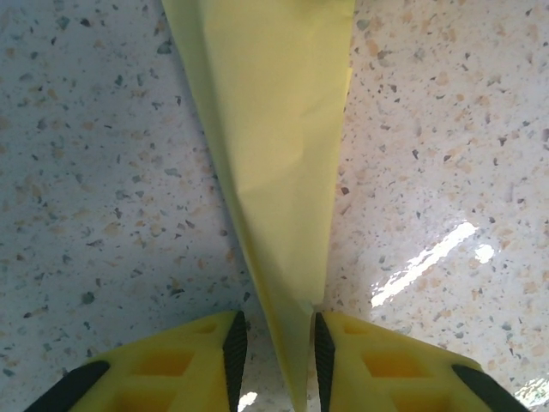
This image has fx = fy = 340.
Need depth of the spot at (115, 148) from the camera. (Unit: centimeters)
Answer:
Roughly 8.9cm.
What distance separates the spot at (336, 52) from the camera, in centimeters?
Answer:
Roughly 8.7cm.
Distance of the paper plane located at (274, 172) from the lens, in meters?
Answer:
Roughly 0.086m.
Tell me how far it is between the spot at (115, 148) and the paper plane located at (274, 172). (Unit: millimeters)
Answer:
Roughly 43mm.
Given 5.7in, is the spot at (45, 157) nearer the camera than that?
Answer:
Yes.
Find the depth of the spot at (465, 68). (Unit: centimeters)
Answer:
Roughly 9.1cm.
